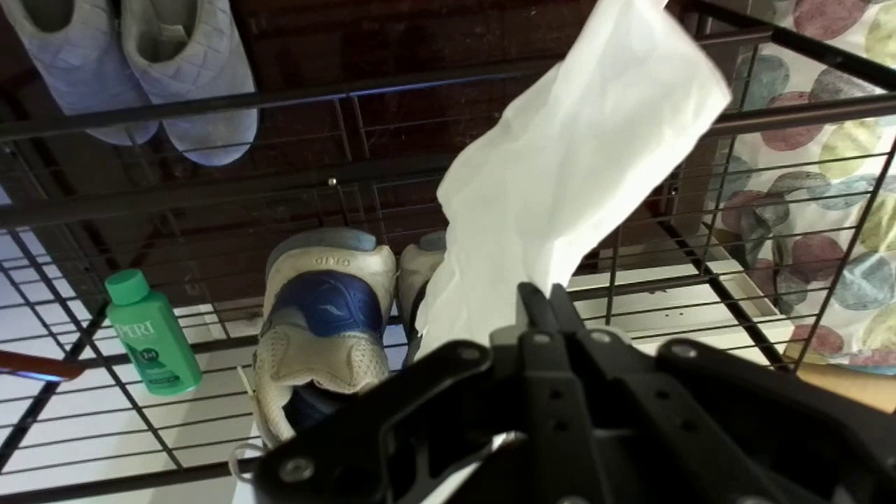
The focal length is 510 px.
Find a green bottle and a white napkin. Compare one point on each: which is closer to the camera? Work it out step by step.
Green bottle: pixel (138, 312), depth ≈ 33.9 cm
White napkin: pixel (546, 183), depth ≈ 16.1 cm
Compare the depths: 16.1 < 33.9
Answer: white napkin
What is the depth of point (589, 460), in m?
0.079
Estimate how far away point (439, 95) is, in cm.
61.7
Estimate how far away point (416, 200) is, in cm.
70.1
